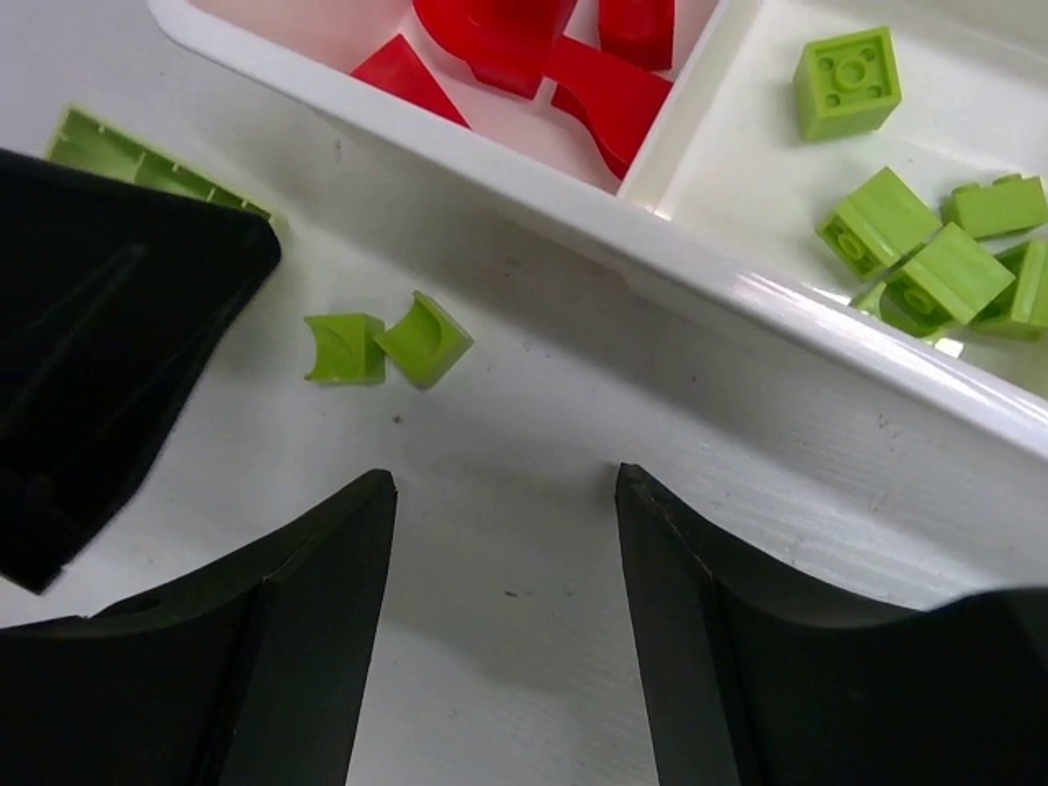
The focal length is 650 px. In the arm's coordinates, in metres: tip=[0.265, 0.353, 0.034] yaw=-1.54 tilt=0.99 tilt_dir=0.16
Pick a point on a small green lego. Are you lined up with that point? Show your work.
Small green lego: pixel (845, 81)
Going straight down, the gripper lands at: (513, 480)
Error right in the image: about 0.076 m
Error up in the image: about 0.081 m
Image right, in the arm's axes = (cos(yaw), sin(yaw)) = (cos(-1.54), sin(-1.54)) = (0.031, -1.000)
Image up, in the arm's axes = (-sin(yaw), cos(yaw)) = (1.000, 0.031)
Move = error right * image right + error up * image up = 0.076 * (0.031, -1.000) + 0.081 * (1.000, 0.031) = (0.083, -0.073) m
Target = tip + move = (0.265, 0.353) + (0.083, -0.073) = (0.348, 0.280) m
Distance to move = sqrt(0.083^2 + (-0.073)^2) = 0.111 m
Lined up (within 0.02 m)? 0.111 >= 0.02, so no
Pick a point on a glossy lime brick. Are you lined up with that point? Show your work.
Glossy lime brick: pixel (881, 221)
Going straight down, the gripper lands at: (513, 480)
Error right in the image: about 0.080 m
Error up in the image: about 0.050 m
Image right, in the arm's axes = (cos(yaw), sin(yaw)) = (cos(-1.54), sin(-1.54)) = (0.031, -1.000)
Image up, in the arm's axes = (-sin(yaw), cos(yaw)) = (1.000, 0.031)
Move = error right * image right + error up * image up = 0.080 * (0.031, -1.000) + 0.050 * (1.000, 0.031) = (0.052, -0.078) m
Target = tip + move = (0.265, 0.353) + (0.052, -0.078) = (0.317, 0.275) m
Distance to move = sqrt(0.052^2 + (-0.078)^2) = 0.094 m
Lined up (within 0.02 m)? 0.094 >= 0.02, so no
